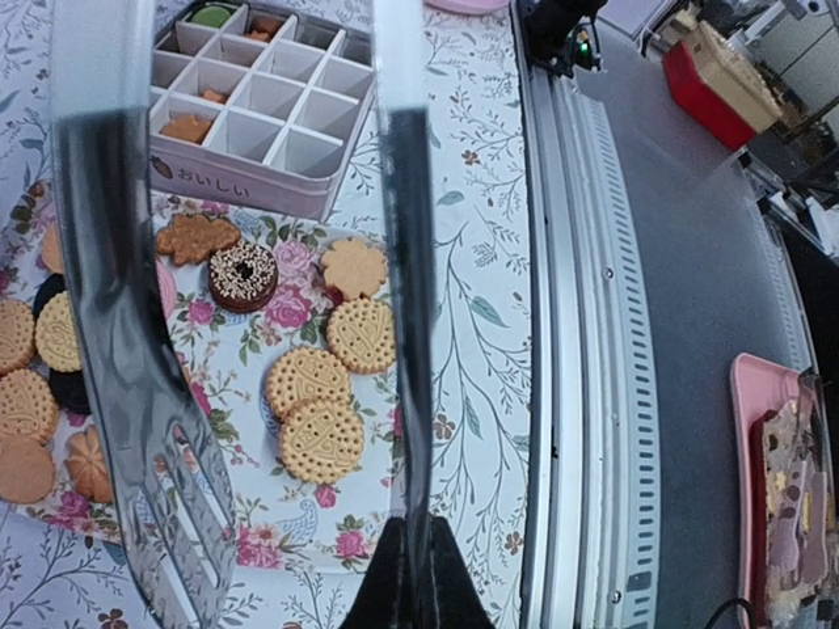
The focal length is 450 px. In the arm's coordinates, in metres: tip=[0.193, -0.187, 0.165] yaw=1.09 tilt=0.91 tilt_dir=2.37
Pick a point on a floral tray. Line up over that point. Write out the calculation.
Floral tray: at (321, 527)
Going straight down, the gripper lands at: (321, 507)
Error right in the image ≈ 0.001 m
Error up in the image ≈ -0.012 m
Image right, in the arm's axes = (cos(yaw), sin(yaw)) = (cos(1.09), sin(1.09)) = (0.462, 0.887)
Image up, in the arm's axes = (-sin(yaw), cos(yaw)) = (-0.887, 0.462)
Move = error right * image right + error up * image up = 0.001 * (0.462, 0.887) + (-0.012) * (-0.887, 0.462) = (0.011, -0.005) m
New position = tip + move = (0.193, -0.187) + (0.011, -0.005) = (0.204, -0.192) m
Length of the move = sqrt(0.011^2 + (-0.005)^2) = 0.012 m
Lined up before the move (within 0.02 m)? 0.012 < 0.02, so yes
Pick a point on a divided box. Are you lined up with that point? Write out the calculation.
Divided box: at (278, 144)
Going straight down, the gripper lands at: (321, 507)
Error right in the image ≈ -0.051 m
Error up in the image ≈ 0.207 m
Image right, in the arm's axes = (cos(yaw), sin(yaw)) = (cos(1.09), sin(1.09)) = (0.462, 0.887)
Image up, in the arm's axes = (-sin(yaw), cos(yaw)) = (-0.887, 0.462)
Move = error right * image right + error up * image up = -0.051 * (0.462, 0.887) + 0.207 * (-0.887, 0.462) = (-0.207, 0.050) m
New position = tip + move = (0.193, -0.187) + (-0.207, 0.050) = (-0.014, -0.137) m
Length of the move = sqrt((-0.207)^2 + 0.050^2) = 0.213 m
Lined up (within 0.02 m)? 0.213 >= 0.02, so no
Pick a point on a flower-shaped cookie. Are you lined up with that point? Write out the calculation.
Flower-shaped cookie: at (354, 265)
Going straight down, the gripper lands at: (321, 507)
Error right in the image ≈ 0.011 m
Error up in the image ≈ 0.149 m
Image right, in the arm's axes = (cos(yaw), sin(yaw)) = (cos(1.09), sin(1.09)) = (0.462, 0.887)
Image up, in the arm's axes = (-sin(yaw), cos(yaw)) = (-0.887, 0.462)
Move = error right * image right + error up * image up = 0.011 * (0.462, 0.887) + 0.149 * (-0.887, 0.462) = (-0.127, 0.079) m
New position = tip + move = (0.193, -0.187) + (-0.127, 0.079) = (0.066, -0.108) m
Length of the move = sqrt((-0.127)^2 + 0.079^2) = 0.150 m
Lined up (within 0.02 m)? 0.150 >= 0.02, so no
